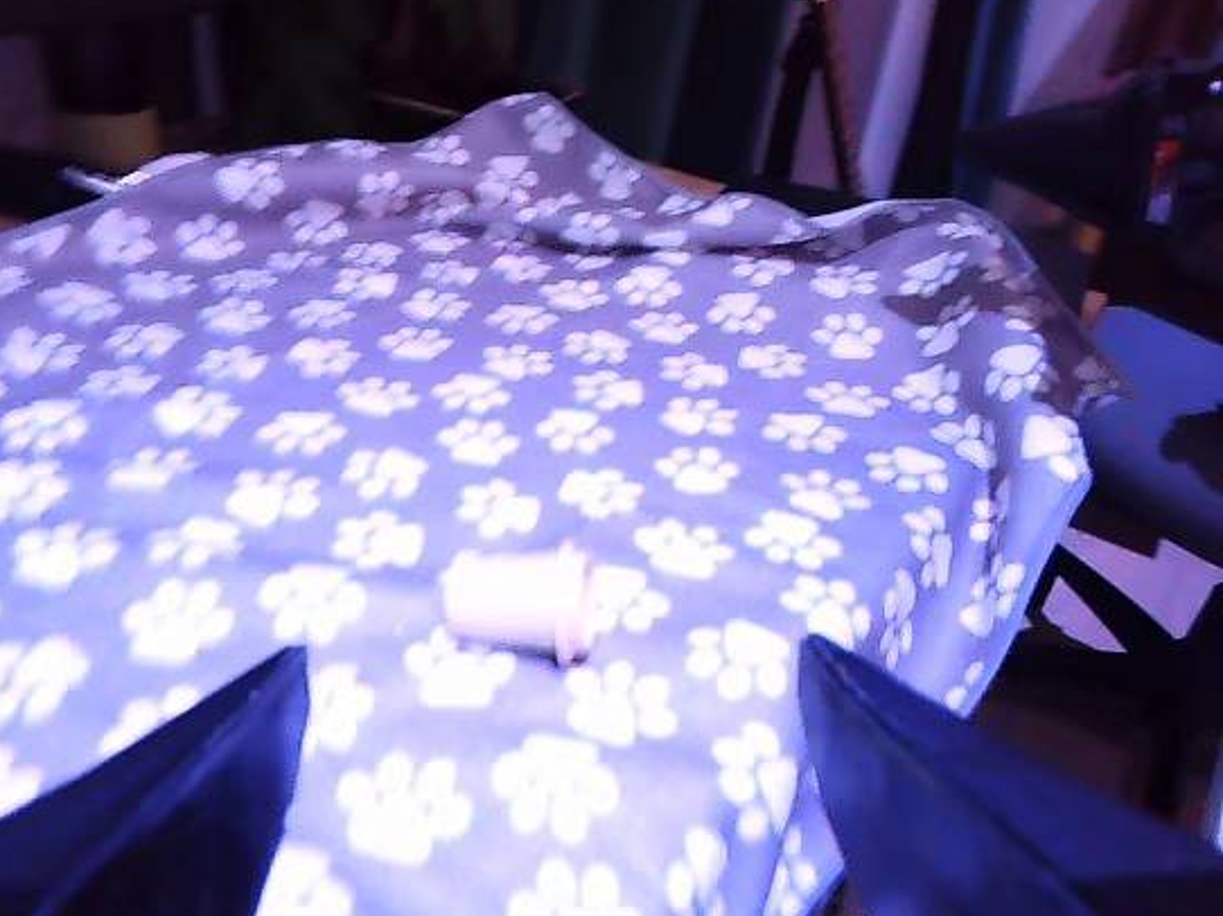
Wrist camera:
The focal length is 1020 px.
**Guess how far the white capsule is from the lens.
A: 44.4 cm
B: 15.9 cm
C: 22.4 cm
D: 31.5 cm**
D

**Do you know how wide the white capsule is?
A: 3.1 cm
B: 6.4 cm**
A

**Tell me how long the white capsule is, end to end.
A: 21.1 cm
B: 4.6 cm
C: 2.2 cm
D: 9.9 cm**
B

